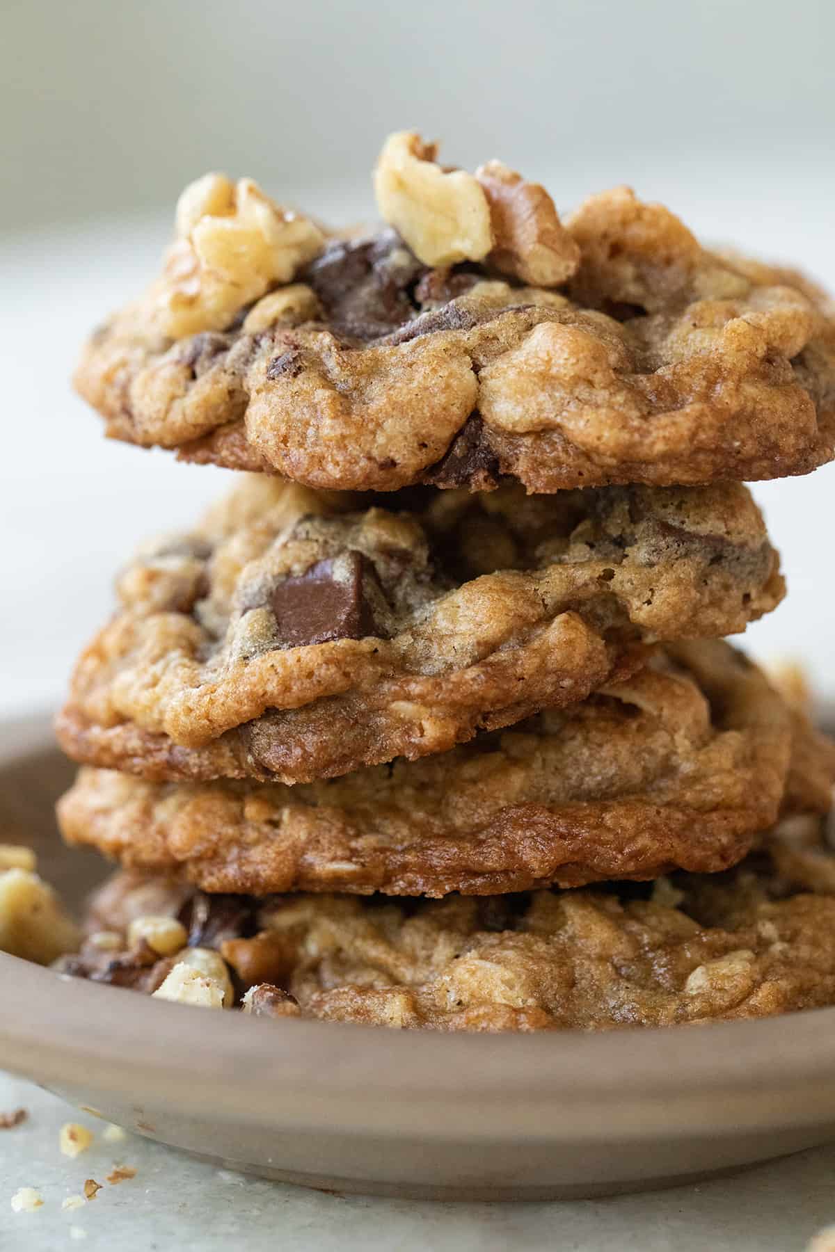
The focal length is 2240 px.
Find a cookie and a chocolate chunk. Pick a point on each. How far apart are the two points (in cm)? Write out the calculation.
Cookie: at (399, 622), depth ≈ 23.9 cm
Chocolate chunk: at (366, 284), depth ≈ 24.8 cm
Difference in the image plane ≈ 3.8 cm
Depth difference = 24.8 - 23.9 = 0.9 cm
Straight-line distance = sqrt(difference in the image plane^2 + depth difference^2) = sqrt(3.8^2 + 0.9^2) = 3.9 cm
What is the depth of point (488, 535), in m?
0.25
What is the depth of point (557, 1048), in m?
0.20
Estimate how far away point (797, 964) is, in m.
0.24
